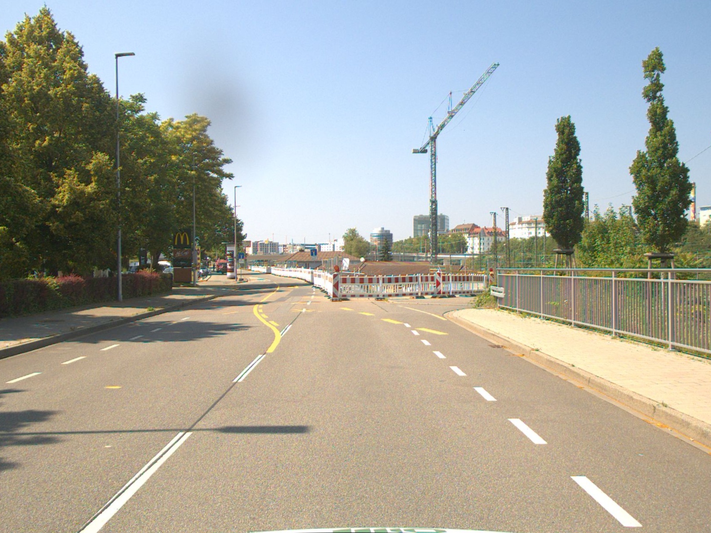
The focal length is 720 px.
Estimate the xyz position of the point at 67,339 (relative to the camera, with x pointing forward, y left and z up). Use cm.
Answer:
(1623, 652, -157)

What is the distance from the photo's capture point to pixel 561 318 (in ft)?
58.9

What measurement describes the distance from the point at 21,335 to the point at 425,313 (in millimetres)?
11753

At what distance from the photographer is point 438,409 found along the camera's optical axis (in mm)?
7813

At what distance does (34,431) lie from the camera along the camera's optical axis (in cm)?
690

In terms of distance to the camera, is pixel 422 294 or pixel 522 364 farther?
pixel 422 294

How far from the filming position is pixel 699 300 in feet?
36.5

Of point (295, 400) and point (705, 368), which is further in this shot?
point (705, 368)

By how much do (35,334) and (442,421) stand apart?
11950mm

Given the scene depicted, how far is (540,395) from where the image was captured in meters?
8.65

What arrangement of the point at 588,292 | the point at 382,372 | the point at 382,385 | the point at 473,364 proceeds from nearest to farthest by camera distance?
the point at 382,385
the point at 382,372
the point at 473,364
the point at 588,292

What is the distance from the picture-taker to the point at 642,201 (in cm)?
1694

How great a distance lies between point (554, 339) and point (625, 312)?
158 cm

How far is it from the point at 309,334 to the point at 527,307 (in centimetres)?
760

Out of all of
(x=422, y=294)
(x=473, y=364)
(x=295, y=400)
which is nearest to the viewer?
(x=295, y=400)

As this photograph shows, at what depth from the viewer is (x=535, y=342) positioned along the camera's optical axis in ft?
44.0

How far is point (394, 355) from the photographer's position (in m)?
12.7

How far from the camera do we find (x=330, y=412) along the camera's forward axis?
25.3ft

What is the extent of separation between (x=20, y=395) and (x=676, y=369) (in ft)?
28.0

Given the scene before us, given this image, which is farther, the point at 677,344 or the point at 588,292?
the point at 588,292

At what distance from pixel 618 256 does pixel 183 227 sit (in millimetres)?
34901

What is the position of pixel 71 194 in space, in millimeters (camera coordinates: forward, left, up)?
(26595, 10542, 2543)

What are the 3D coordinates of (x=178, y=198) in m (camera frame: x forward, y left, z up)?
(56.75, 14.03, 5.10)
